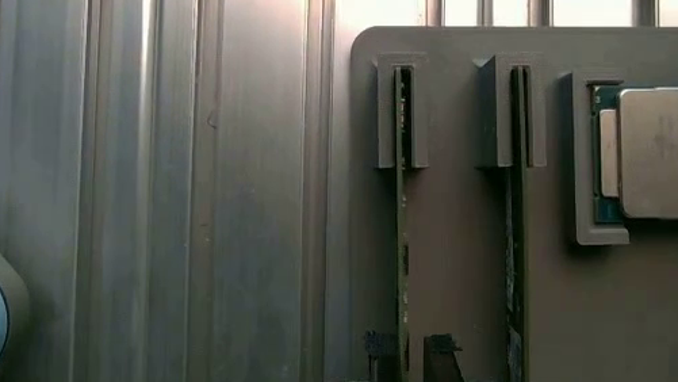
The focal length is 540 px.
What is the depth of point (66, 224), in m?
0.188
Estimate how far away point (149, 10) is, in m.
0.194
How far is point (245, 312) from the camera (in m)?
0.188
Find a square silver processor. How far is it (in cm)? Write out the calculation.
Pixel: (674, 130)
Edges: (675, 88), (675, 218)
Apparent size = 218 - 88 = 130 px
Real size ~ 4.2 cm
Depth = focal length * real size / apparent size = 540 * 4.2 / 130 = 17.4 cm
